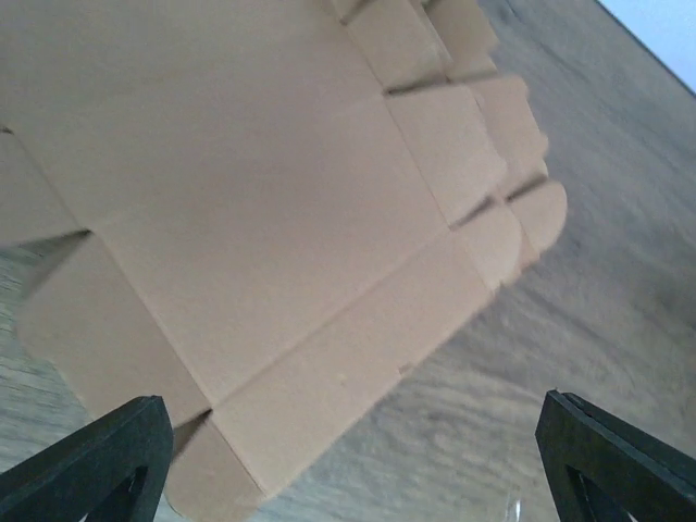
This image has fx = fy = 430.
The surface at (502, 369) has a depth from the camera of 29 centimetres.
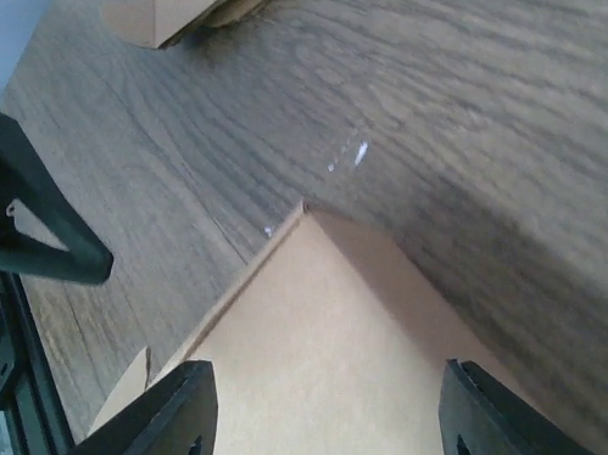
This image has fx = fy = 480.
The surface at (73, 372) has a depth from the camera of 34 centimetres.
